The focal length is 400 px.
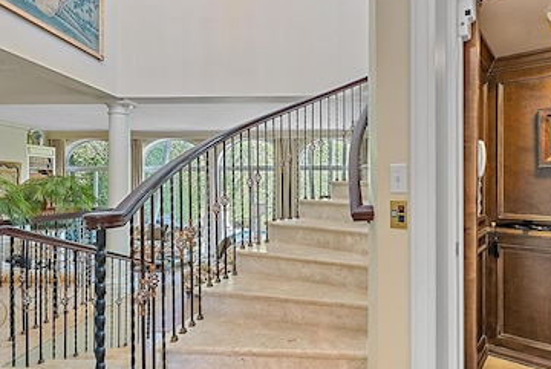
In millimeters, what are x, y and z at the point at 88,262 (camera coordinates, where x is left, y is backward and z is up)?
(1916, -4424, -815)

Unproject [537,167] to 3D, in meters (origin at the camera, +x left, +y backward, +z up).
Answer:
(-1.75, -2.49, 0.11)

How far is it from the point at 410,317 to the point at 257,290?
1.23 metres

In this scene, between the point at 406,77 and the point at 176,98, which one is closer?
the point at 406,77

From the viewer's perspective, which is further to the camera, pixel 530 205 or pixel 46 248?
pixel 46 248

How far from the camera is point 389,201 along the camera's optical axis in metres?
1.51

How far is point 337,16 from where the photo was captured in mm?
4703

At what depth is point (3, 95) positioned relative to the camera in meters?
5.34

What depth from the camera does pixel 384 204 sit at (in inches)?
60.1

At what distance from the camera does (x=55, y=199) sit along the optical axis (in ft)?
20.8

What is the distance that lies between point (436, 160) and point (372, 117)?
1.05ft

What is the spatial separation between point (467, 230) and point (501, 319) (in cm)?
151

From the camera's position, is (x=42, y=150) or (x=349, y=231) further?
(x=42, y=150)

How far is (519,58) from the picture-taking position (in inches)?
99.2

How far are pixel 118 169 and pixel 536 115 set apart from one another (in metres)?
4.86

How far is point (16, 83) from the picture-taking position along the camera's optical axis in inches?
190

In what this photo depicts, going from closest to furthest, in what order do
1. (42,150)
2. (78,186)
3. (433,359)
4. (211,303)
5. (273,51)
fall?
(433,359) → (211,303) → (273,51) → (78,186) → (42,150)

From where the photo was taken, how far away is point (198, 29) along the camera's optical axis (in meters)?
4.91

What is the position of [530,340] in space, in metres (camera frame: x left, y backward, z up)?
(-1.71, -2.51, -1.04)

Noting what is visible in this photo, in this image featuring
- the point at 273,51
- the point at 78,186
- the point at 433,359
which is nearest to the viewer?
the point at 433,359

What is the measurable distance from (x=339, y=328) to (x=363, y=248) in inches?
25.9

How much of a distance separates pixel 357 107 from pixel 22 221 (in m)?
4.36

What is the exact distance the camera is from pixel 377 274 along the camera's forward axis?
1573 mm
